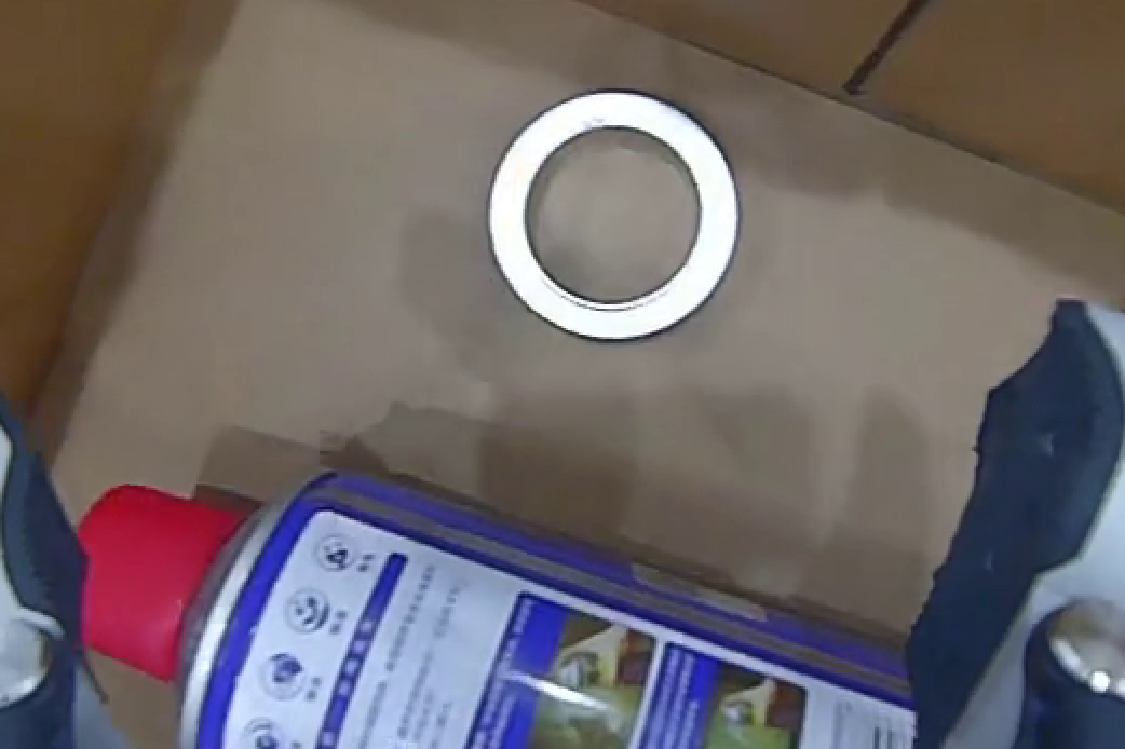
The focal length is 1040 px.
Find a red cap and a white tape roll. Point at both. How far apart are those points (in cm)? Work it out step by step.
Red cap: pixel (150, 545), depth ≈ 18.8 cm
White tape roll: pixel (610, 109), depth ≈ 21.5 cm
Gap in the image plane ≈ 12.1 cm
Depth gap = 21.5 - 18.8 = 2.7 cm
Total distance = √(gap in the image plane² + depth gap²) = √(12.1² + 2.7²) = 12.4 cm
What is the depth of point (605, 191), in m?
0.221
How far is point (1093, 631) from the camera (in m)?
0.076
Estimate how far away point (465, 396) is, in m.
0.226
